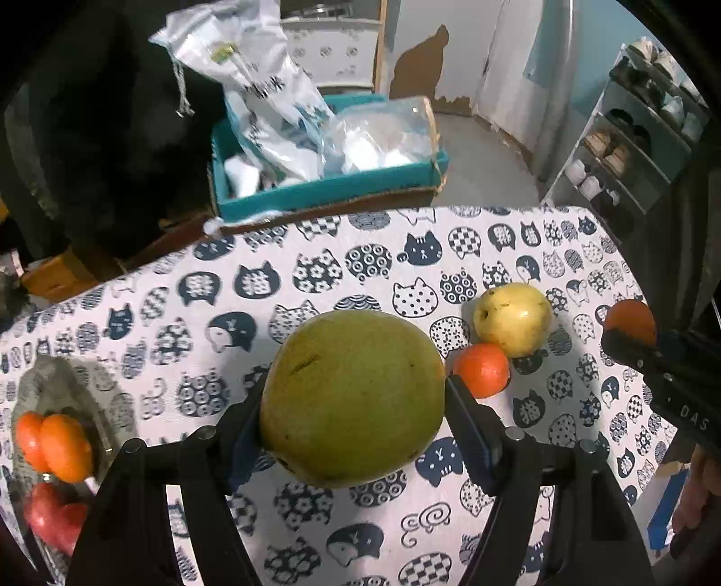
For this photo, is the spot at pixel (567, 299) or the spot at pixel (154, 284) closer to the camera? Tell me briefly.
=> The spot at pixel (154, 284) is nearer.
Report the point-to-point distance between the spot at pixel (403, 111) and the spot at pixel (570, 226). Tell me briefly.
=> 294 millimeters
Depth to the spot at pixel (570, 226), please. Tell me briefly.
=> Roughly 305 millimeters from the viewpoint.
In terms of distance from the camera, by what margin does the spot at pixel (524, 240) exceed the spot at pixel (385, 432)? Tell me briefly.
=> Depth difference is 203 millimeters.
